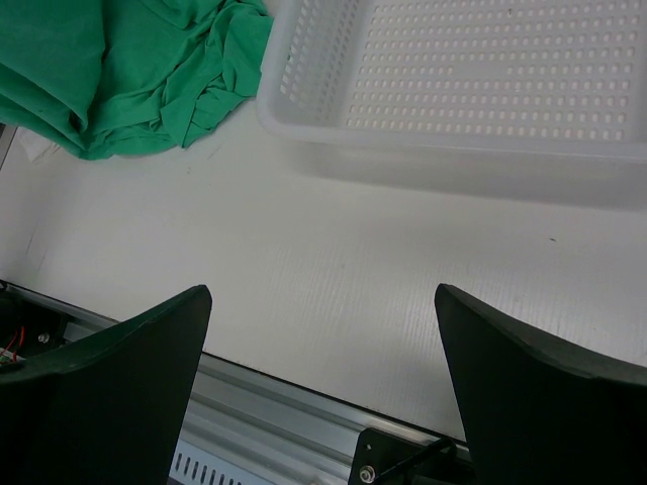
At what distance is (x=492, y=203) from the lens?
1.179 feet

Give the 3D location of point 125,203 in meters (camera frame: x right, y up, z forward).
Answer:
(-0.266, 0.059, 0.525)

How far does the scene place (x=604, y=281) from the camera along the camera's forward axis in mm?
315

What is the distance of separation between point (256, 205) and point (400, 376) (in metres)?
0.24

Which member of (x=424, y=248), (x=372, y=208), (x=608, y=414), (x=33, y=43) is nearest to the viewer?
(x=608, y=414)

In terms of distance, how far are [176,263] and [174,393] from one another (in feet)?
1.25

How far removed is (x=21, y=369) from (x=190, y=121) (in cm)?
45.5

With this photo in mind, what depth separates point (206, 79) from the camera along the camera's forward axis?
1.560ft

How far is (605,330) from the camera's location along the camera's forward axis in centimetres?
30.7

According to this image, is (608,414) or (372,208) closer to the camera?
(608,414)

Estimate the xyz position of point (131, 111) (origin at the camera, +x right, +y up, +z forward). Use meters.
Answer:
(-0.247, 0.175, 0.501)

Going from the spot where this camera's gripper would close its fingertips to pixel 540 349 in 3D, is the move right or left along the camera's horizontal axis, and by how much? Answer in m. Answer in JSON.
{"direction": "right", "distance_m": 0.048}

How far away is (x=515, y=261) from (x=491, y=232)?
3.2 centimetres

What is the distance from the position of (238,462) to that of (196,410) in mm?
70

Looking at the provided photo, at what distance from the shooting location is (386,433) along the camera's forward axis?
343 mm

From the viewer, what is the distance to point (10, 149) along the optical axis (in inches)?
25.50

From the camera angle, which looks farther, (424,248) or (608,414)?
(424,248)

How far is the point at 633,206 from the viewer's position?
0.32 meters

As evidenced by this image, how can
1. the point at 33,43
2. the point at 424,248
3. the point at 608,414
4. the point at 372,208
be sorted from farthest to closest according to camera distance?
the point at 33,43 → the point at 372,208 → the point at 424,248 → the point at 608,414

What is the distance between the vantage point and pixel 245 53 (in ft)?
1.54

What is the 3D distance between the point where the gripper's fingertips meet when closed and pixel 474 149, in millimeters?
186

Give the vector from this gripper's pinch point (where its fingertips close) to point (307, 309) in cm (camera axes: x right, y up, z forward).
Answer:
(-1.6, -4.5, 25.1)

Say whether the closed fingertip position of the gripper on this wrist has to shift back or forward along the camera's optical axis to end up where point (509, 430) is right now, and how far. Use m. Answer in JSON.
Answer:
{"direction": "back", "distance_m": 0.058}

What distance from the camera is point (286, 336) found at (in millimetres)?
401

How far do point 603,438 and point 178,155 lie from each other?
0.53 m

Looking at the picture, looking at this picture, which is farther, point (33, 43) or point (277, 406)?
point (33, 43)

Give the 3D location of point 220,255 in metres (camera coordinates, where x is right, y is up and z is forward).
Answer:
(-0.119, -0.008, 0.452)
